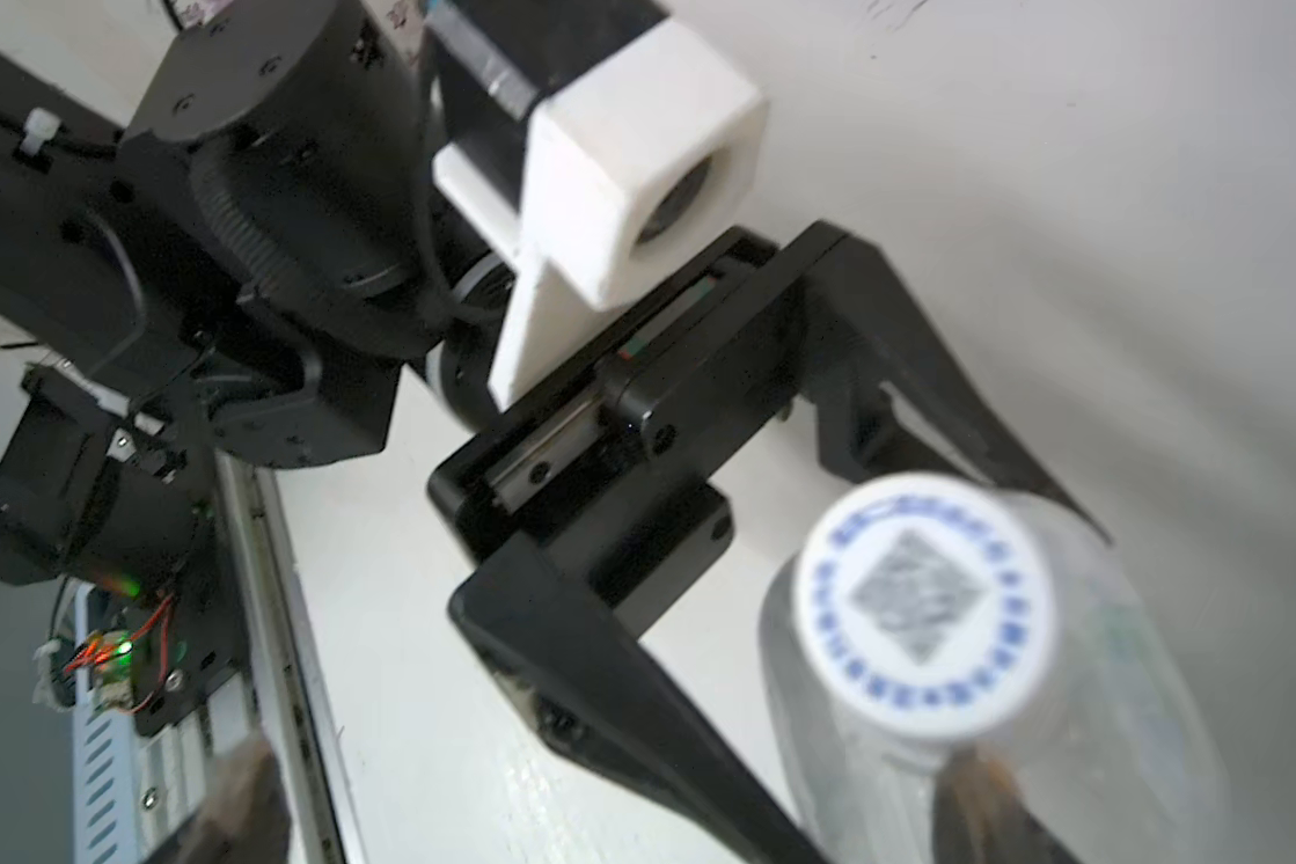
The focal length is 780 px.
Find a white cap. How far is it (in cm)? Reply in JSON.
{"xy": [921, 573], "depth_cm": 9.1}
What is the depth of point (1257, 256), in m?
0.287
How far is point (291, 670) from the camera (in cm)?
40.6
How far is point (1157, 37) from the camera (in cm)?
35.1
